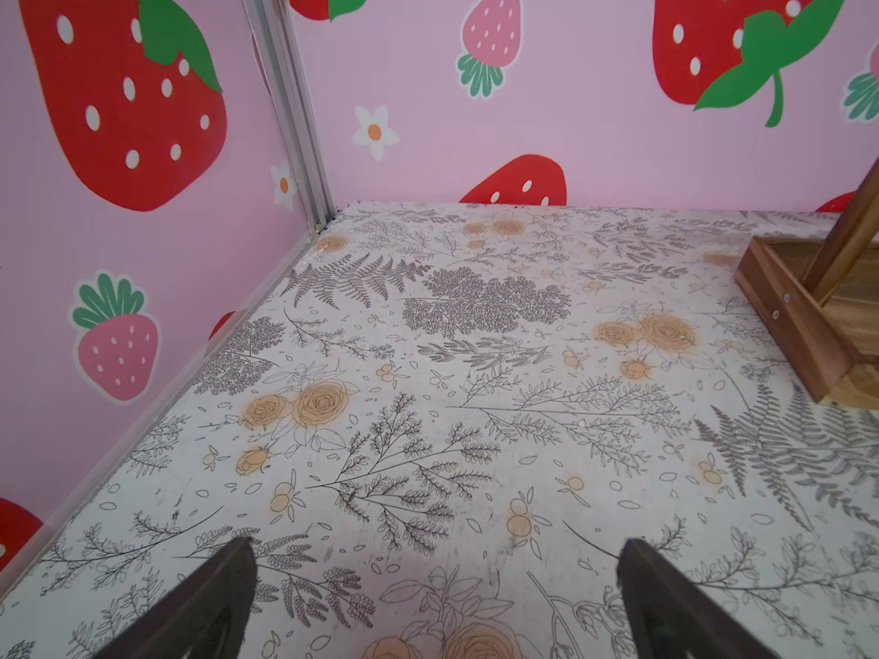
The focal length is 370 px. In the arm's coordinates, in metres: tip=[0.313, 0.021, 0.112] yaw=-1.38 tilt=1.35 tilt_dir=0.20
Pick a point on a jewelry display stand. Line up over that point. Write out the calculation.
Jewelry display stand: pixel (793, 325)
Spot straight below the gripper: (462, 655)
Error right in the image ≈ 0.237 m
Error up in the image ≈ 0.163 m
Image right, in the arm's axes = (cos(yaw), sin(yaw)) = (cos(-1.38), sin(-1.38)) = (0.190, -0.982)
Image up, in the arm's axes = (-sin(yaw), cos(yaw)) = (0.982, 0.190)
Move = error right × image right + error up × image up = 0.237 × (0.190, -0.982) + 0.163 × (0.982, 0.190) = (0.205, -0.202) m
New position = tip + move = (0.313, 0.021) + (0.205, -0.202) = (0.518, -0.181) m
Length of the move = √(0.205² + (-0.202)²) = 0.288 m
Lined up before the move (within 0.02 m)? 0.288 ≥ 0.02, so no
